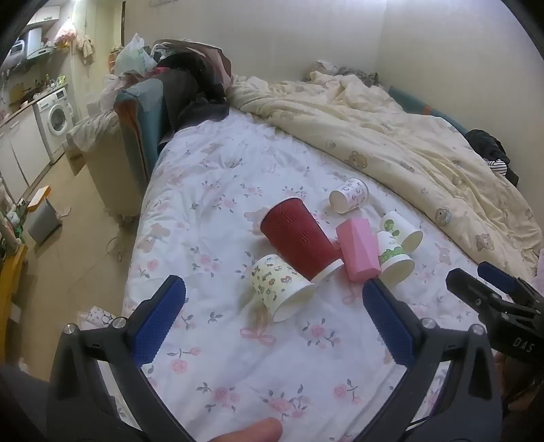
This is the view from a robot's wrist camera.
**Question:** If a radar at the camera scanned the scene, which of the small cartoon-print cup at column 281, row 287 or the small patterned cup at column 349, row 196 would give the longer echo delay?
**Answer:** the small patterned cup

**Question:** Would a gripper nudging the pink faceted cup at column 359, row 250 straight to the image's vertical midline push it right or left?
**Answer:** left

